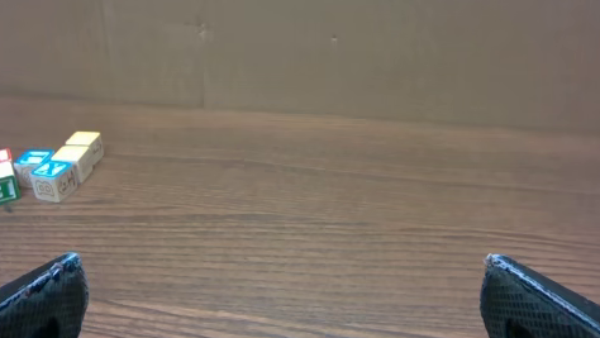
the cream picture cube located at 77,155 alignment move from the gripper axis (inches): 8.7 to the left and 5.5 down
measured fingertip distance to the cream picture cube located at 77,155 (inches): 16.2
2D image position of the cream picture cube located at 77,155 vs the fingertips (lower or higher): higher
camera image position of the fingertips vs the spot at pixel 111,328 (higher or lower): higher
